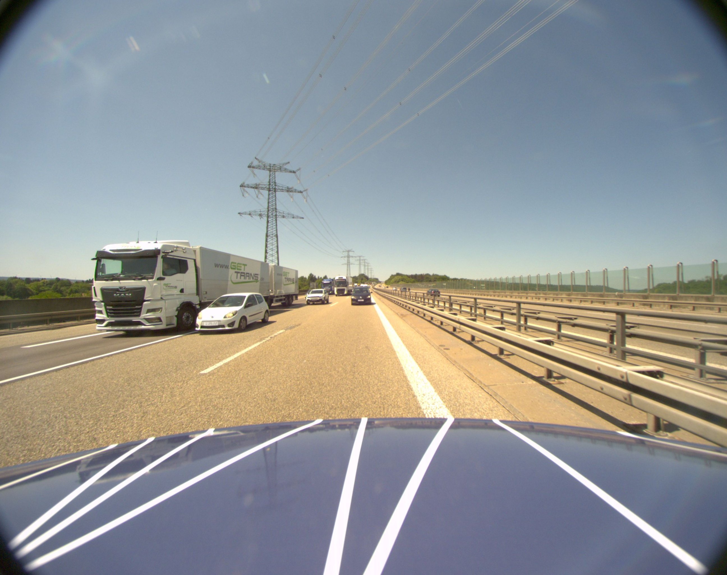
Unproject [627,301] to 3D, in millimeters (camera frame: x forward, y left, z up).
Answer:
(22463, -23096, -1029)

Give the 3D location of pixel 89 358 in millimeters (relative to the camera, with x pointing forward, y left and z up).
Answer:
(7013, 7565, -1855)

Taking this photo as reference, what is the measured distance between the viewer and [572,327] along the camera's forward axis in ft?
20.6

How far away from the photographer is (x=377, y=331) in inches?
381

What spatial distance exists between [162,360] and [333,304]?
60.6 feet

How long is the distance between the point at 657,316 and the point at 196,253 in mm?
26413

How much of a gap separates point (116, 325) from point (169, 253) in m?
3.07

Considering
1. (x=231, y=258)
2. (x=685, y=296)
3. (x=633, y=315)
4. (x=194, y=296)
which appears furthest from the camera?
(x=685, y=296)

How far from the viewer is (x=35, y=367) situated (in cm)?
623

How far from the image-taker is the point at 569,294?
1191 inches

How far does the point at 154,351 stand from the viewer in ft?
24.6

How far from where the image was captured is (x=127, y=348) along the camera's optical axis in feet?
26.2

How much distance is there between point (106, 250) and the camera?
9.45m

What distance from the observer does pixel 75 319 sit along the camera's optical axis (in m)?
14.5

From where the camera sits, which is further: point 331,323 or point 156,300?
point 331,323

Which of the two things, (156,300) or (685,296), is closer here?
(156,300)

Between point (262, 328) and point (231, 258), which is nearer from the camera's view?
point (262, 328)

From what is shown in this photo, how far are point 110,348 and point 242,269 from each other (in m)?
7.75

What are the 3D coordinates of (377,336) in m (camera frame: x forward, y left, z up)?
(8.93, -0.45, -1.60)

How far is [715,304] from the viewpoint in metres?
17.6

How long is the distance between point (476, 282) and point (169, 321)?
185 ft

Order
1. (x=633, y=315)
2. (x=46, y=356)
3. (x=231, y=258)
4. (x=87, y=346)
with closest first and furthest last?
(x=46, y=356)
(x=87, y=346)
(x=231, y=258)
(x=633, y=315)

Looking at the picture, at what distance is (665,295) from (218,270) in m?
32.6
